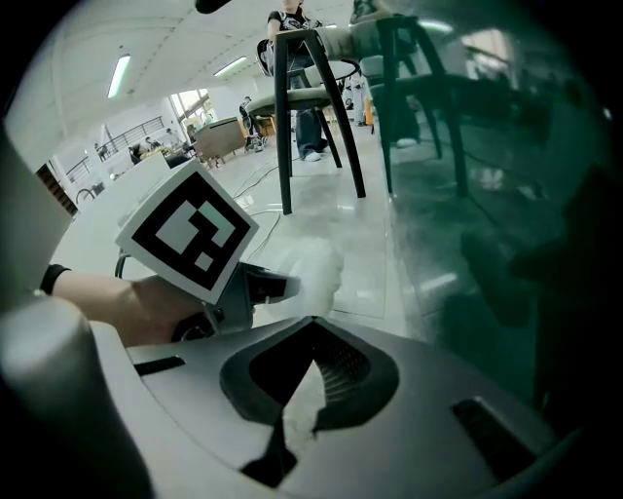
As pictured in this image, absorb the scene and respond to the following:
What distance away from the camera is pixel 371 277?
1.167 ft

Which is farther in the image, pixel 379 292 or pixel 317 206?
pixel 317 206

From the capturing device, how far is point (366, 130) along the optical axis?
1.962m

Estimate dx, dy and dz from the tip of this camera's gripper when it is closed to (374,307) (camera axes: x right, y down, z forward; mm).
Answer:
(146, 83, 199)

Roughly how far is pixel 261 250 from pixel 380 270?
0.382 meters

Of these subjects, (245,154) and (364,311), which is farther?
(245,154)

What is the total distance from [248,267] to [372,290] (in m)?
0.309

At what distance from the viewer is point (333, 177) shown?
785 mm

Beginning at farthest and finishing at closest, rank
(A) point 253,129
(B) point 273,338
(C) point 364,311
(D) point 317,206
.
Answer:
(A) point 253,129 → (D) point 317,206 → (C) point 364,311 → (B) point 273,338

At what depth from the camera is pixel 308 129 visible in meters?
0.988

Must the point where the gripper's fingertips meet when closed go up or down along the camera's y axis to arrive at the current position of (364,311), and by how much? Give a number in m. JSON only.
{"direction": "down", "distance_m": 0.091}

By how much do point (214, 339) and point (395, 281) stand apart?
14.81 inches

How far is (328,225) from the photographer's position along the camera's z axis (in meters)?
0.517

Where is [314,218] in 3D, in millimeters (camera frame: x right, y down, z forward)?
(8, -110, 557)

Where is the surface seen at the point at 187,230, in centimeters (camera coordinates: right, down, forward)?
(-6.9, -0.9, 6.6)

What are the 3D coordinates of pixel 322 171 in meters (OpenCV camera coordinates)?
(0.063, -0.496, 0.888)

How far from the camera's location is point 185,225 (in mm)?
65

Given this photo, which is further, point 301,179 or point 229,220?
point 301,179

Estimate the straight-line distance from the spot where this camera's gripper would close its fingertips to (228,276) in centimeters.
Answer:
6.2

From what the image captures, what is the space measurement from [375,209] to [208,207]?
1.845ft

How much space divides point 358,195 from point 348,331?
23.88 inches

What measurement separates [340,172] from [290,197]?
454 millimetres

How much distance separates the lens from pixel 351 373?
6.3 cm

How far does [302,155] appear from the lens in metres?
1.099

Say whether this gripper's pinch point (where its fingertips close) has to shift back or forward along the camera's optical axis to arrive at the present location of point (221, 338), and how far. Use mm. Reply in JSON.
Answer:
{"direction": "back", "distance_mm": 43}

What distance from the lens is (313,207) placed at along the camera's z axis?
0.615 metres

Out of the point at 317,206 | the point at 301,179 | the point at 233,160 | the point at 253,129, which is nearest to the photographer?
the point at 317,206
